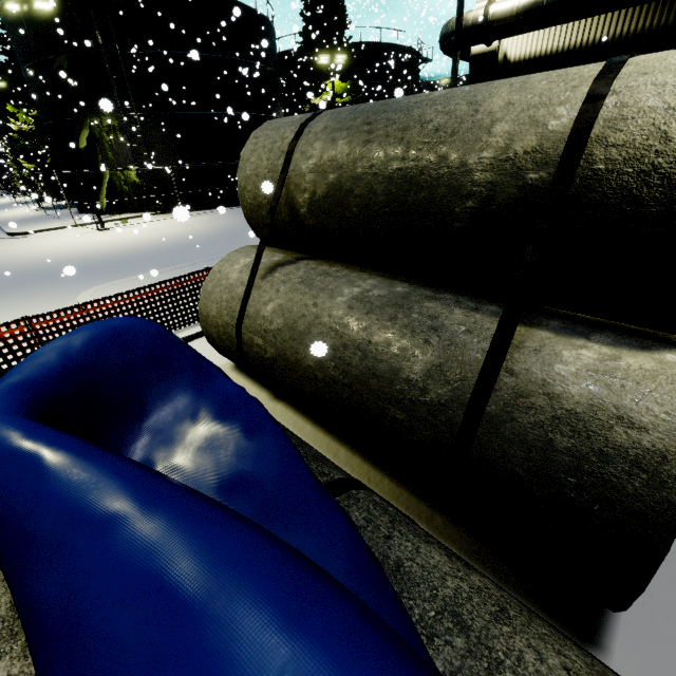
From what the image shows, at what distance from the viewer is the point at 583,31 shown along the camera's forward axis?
10523 millimetres

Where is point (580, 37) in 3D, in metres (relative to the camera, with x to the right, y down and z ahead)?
(7.61, -9.44, 10.62)

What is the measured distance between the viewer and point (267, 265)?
4.62m

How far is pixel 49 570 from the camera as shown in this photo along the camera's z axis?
0.89 meters

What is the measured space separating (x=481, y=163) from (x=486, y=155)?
0.06 m

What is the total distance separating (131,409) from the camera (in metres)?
1.76

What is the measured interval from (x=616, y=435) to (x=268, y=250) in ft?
14.8

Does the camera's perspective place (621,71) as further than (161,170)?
No

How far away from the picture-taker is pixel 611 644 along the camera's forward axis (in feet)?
7.96

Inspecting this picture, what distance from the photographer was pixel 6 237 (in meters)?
19.4

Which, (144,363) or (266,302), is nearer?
(144,363)

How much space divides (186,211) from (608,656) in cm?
439

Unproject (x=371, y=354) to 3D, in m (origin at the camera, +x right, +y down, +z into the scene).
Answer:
(0.31, 0.15, 3.13)

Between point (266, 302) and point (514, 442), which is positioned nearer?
point (514, 442)

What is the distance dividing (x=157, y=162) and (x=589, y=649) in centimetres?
2855

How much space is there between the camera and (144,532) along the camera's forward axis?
34.3 inches

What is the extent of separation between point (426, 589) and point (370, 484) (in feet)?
8.56

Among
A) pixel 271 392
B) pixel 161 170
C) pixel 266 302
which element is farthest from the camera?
pixel 161 170

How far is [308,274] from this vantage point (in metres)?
4.15

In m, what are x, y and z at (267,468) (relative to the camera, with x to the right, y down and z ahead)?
(-0.32, 0.59, 1.53)

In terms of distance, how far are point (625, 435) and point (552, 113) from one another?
7.41 feet

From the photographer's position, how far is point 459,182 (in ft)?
9.39

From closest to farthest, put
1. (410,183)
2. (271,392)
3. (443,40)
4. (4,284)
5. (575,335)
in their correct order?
(575,335) < (410,183) < (271,392) < (4,284) < (443,40)
